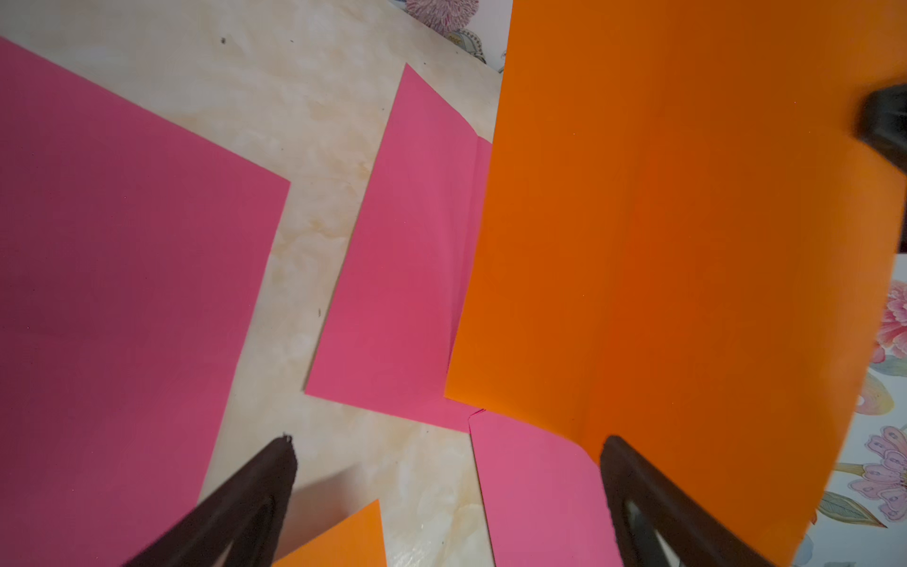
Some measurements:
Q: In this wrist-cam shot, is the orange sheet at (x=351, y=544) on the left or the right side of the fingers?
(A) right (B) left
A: B
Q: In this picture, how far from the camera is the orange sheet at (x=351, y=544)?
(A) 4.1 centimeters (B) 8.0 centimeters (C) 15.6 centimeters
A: C
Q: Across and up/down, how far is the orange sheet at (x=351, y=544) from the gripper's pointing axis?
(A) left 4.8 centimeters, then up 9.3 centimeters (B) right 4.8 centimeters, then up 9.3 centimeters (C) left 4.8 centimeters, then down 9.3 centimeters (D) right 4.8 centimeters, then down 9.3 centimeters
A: C
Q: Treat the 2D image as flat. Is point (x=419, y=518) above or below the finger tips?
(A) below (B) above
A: A
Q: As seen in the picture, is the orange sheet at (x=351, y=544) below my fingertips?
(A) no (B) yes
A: B
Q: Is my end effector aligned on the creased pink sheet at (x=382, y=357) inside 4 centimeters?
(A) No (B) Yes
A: A
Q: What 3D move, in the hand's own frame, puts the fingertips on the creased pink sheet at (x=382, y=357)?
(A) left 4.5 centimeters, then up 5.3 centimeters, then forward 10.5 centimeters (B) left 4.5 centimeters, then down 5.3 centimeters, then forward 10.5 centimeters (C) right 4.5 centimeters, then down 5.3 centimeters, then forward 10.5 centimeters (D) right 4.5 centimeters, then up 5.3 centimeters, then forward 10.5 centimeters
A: B
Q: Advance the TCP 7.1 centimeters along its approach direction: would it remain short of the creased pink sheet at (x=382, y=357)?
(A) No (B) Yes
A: B
